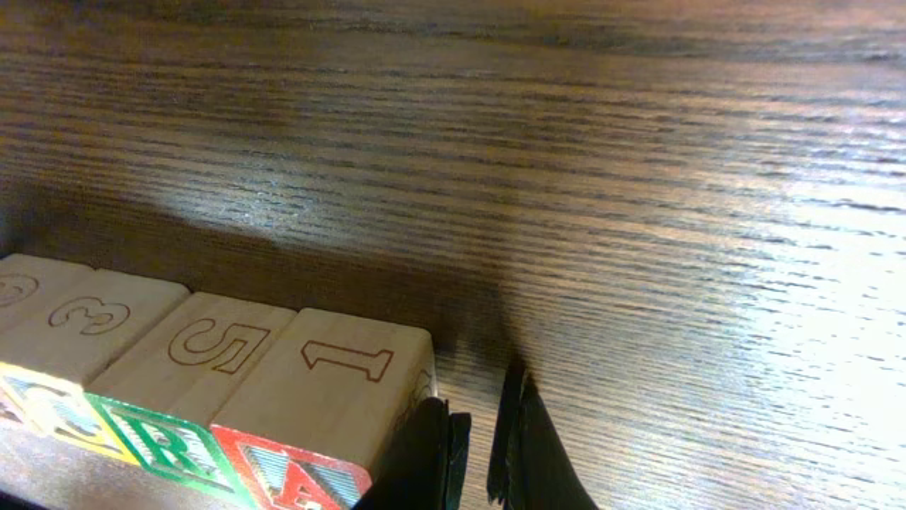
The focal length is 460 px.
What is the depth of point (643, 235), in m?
0.07
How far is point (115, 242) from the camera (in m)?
0.11
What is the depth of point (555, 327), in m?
0.08
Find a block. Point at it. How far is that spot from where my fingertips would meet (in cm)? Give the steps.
Where the fingertips would meet: at (447, 423), depth ≈ 9.5 cm
Block: at (159, 395), depth ≈ 8.5 cm
Ahead = object depth - fingertip depth = 8.5 - 9.5 = -1.0 cm
Right of the fingertips ≈ -5.4 cm
Down from the fingertips ≈ -0.9 cm
Distance = √(ahead² + right² + down²) = √((-1.0)² + (-5.4)² + (-0.9)²) = 5.6 cm
